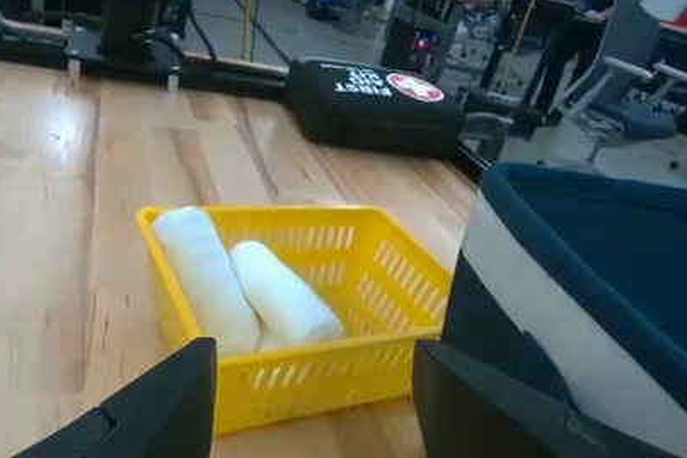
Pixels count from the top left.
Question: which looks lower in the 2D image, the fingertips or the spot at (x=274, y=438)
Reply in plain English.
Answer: The spot at (x=274, y=438) is lower in the 2D image.

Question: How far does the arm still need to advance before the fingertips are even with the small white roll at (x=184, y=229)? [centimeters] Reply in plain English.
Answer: Measured along the approach axis, the fingertips are short of the small white roll at (x=184, y=229) by 15.7 cm.

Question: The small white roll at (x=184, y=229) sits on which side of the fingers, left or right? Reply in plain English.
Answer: With respect to the fingers, the small white roll at (x=184, y=229) is located on the left.

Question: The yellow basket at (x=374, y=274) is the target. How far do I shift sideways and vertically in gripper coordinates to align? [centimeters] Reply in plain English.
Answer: Aligning the claw with the yellow basket at (x=374, y=274) in the gripper frame takes 5.1 cm to the right and 6.9 cm down.

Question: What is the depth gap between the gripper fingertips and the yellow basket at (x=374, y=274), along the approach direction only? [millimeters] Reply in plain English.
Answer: The remaining forward travel before the fingers are even with the yellow basket at (x=374, y=274) is 218 mm.

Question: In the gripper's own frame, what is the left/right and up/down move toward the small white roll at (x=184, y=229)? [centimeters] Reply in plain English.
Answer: To line the gripper up with the small white roll at (x=184, y=229) in its own frame, it should move 5.2 cm to the left and 2.1 cm down.

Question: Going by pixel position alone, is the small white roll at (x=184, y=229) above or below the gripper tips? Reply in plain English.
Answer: In the image, the small white roll at (x=184, y=229) is above the gripper tips.

